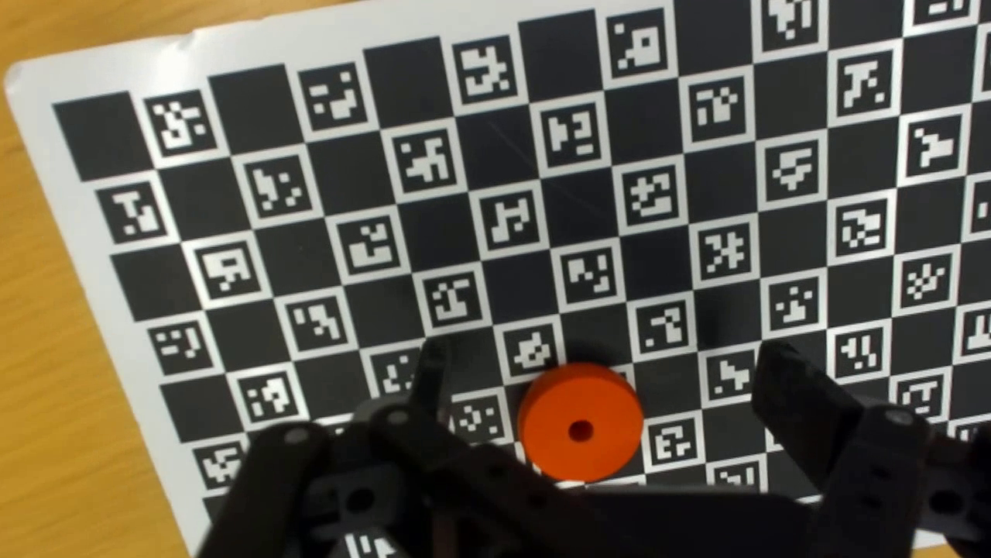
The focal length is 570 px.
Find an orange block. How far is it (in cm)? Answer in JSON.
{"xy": [580, 398], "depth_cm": 16.4}
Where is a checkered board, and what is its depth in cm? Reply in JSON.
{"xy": [519, 282], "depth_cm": 16.4}
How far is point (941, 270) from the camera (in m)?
0.17
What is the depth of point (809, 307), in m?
0.17
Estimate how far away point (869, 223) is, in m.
0.16
